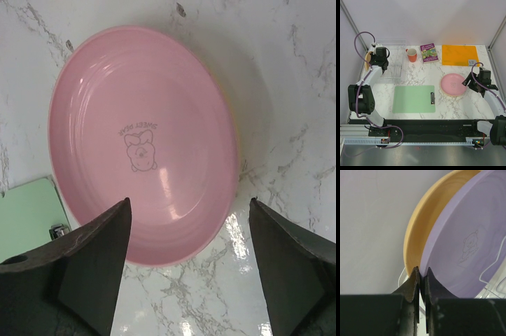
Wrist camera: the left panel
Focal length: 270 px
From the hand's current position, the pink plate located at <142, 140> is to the left.
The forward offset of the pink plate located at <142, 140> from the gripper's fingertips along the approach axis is 10.4 centimeters.
